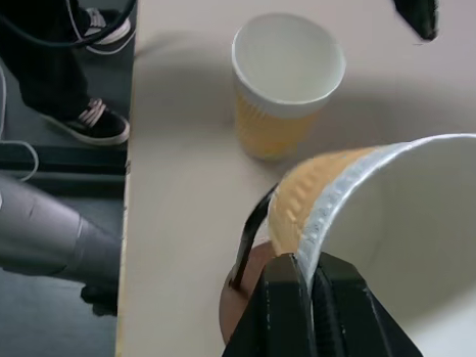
How long is the cup seen at (288,60) physically? Reply in plain English.
Answer: That's around 0.096 m.
Across, is the cup seen at (288,60) bigger than 0.2 m?
Answer: no
What's the z-distance of the cup seen at (288,60) from the camera? Reply in plain English.
Answer: The cup seen at (288,60) sits about 0.293 m away.
